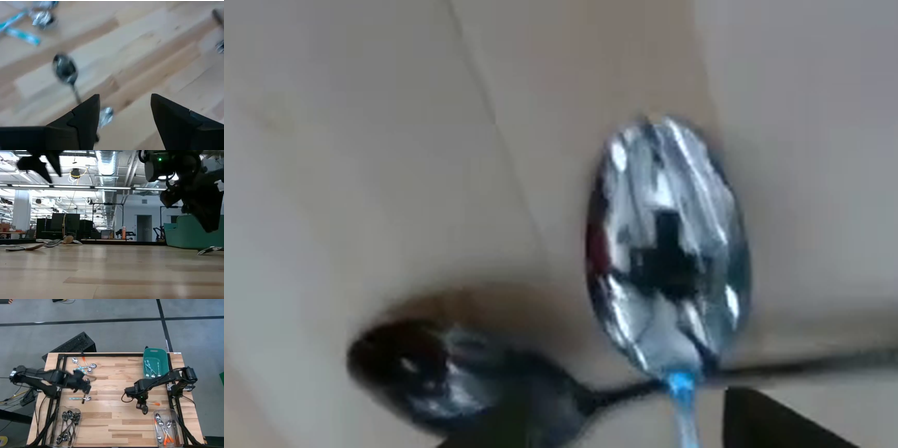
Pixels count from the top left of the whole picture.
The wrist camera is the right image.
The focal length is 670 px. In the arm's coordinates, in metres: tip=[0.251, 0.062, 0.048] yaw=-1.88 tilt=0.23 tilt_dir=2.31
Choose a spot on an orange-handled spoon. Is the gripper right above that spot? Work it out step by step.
Orange-handled spoon: at (666, 269)
Spot straight below the gripper: (645, 282)
Gap right in the picture ≈ 0.005 m
Gap up in the picture ≈ 0.004 m
Picture right, in the arm's axes = (cos(yaw), sin(yaw)) = (cos(-1.88), sin(-1.88)) = (-0.304, -0.953)
Picture up, in the arm's axes = (-sin(yaw), cos(yaw)) = (0.953, -0.304)
Move = gap right * picture right + gap up * picture up = 0.005 * (-0.304, -0.953) + 0.004 * (0.953, -0.304) = (0.002, -0.006) m
Goal = tip + move = (0.251, 0.062) + (0.002, -0.006) = (0.253, 0.056) m
Distance to move = sqrt(0.002^2 + (-0.006)^2) = 0.006 m
Lined up (within 0.02 m)? 0.006 < 0.02, so yes
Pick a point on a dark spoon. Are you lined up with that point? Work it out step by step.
Dark spoon: at (443, 370)
Spot straight below the gripper: (645, 282)
Gap right in the picture ≈ -0.047 m
Gap up in the picture ≈ -0.027 m
Picture right, in the arm's axes = (cos(yaw), sin(yaw)) = (cos(-1.88), sin(-1.88)) = (-0.304, -0.953)
Picture up, in the arm's axes = (-sin(yaw), cos(yaw)) = (0.953, -0.304)
Move = gap right * picture right + gap up * picture up = -0.047 * (-0.304, -0.953) + (-0.027) * (0.953, -0.304) = (-0.011, 0.053) m
Goal = tip + move = (0.251, 0.062) + (-0.011, 0.053) = (0.240, 0.115) m
Distance to move = sqrt((-0.011)^2 + 0.053^2) = 0.054 m
Lined up (within 0.02 m)? 0.054 >= 0.02, so no
